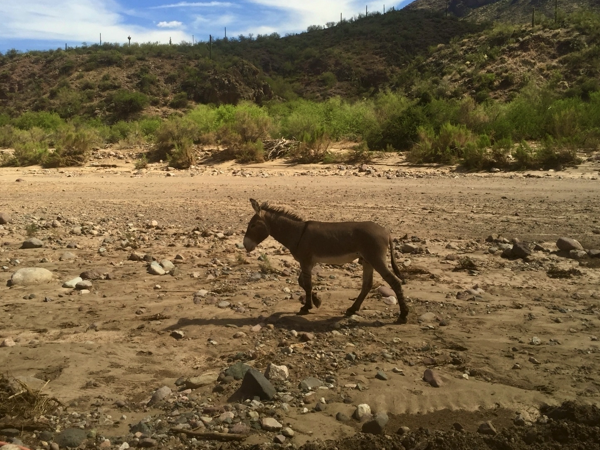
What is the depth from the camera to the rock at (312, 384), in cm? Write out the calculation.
Edges: (299, 387), (322, 381)
True span parallel to the image plane: about 21.5 cm
Apparent span = sqrt((322 - 299)^2 + (387 - 381)^2) = 24 px
Focal length: about 510 px
Depth = focal length * true span / apparent span = 510 * 21.5 / 24 = 456.9 cm
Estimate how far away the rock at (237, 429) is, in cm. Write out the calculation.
Edges: (228, 428), (250, 430)
True span parallel to the image plane: about 16.6 cm
Apparent span = sqrt((250 - 228)^2 + (430 - 428)^2) = 22 px
Depth = focal length * true span / apparent span = 510 * 16.6 / 22 = 384.8 cm
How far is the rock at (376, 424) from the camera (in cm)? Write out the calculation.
Edges: (362, 424), (387, 423)
True span parallel to the image plane: about 18.7 cm
Apparent span = sqrt((387 - 362)^2 + (424 - 423)^2) = 25 px
Depth = focal length * true span / apparent span = 510 * 18.7 / 25 = 381.5 cm
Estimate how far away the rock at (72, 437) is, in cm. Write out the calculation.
Edges: (54, 438), (86, 438)
True span parallel to the image plane: about 24.7 cm
Apparent span = 86 - 54 = 32 px
Depth = focal length * true span / apparent span = 510 * 24.7 / 32 = 393.7 cm
